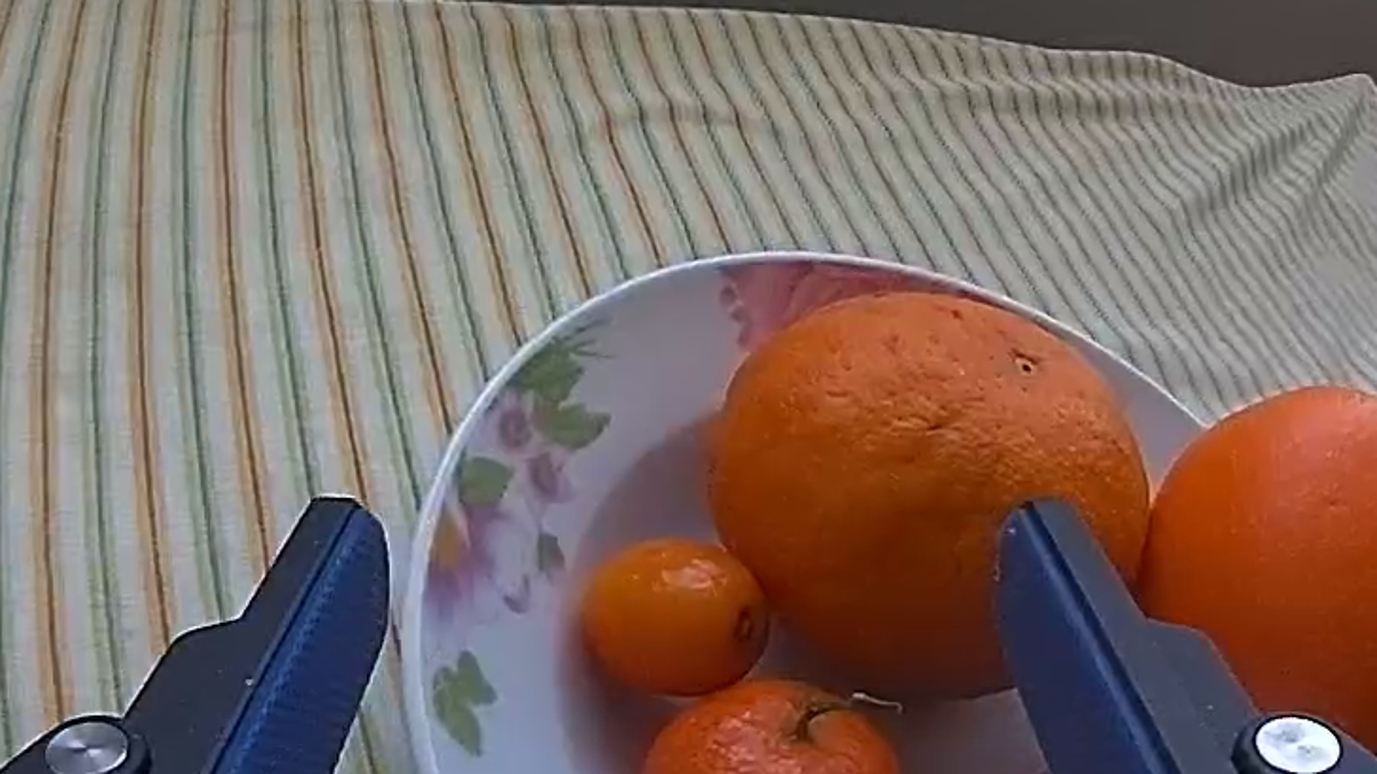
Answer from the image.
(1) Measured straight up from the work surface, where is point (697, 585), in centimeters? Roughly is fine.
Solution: 3 cm
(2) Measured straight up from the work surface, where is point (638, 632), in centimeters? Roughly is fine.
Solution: 3 cm
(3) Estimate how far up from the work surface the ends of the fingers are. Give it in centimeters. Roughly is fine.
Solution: 7 cm
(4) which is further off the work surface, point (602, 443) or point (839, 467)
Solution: Point (839, 467)
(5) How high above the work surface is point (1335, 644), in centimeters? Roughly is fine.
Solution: 7 cm
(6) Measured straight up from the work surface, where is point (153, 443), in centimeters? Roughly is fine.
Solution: 0 cm
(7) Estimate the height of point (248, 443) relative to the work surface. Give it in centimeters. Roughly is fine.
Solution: 0 cm
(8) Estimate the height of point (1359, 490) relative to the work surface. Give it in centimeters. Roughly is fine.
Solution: 8 cm
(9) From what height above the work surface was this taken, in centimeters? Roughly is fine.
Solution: 17 cm
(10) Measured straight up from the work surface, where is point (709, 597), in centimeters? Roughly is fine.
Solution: 3 cm
